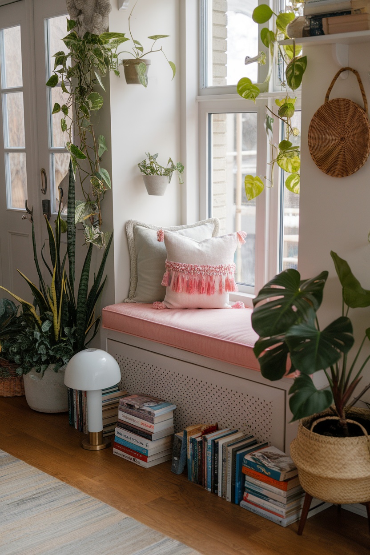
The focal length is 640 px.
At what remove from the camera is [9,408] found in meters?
3.69

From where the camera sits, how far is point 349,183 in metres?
2.46

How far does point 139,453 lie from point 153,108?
1.85 m

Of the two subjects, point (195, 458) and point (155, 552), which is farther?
point (195, 458)

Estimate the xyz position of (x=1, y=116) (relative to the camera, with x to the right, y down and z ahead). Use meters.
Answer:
(-1.27, -1.11, 4.44)

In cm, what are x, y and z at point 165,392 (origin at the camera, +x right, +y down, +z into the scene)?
(-10, 57, 320)

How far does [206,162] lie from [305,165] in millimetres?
1243

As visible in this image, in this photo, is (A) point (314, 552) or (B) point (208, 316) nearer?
(A) point (314, 552)

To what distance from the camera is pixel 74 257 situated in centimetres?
355

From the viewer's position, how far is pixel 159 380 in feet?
10.6

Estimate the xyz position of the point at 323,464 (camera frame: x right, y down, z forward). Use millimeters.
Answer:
(483, 650, 2229)

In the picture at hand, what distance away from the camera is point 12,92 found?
14.1ft

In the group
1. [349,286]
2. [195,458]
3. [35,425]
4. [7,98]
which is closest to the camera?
[349,286]

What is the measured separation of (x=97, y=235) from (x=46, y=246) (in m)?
0.81

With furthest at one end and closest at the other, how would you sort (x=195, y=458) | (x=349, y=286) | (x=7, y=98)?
(x=7, y=98) → (x=195, y=458) → (x=349, y=286)

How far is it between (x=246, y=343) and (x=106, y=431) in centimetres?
100

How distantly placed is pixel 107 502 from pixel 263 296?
44.9 inches

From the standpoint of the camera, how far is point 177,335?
119 inches

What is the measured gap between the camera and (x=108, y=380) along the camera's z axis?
303 cm

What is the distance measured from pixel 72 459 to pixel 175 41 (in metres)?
2.32

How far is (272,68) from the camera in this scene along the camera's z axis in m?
3.22

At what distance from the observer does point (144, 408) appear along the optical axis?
298cm

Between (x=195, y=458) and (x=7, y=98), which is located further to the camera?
(x=7, y=98)
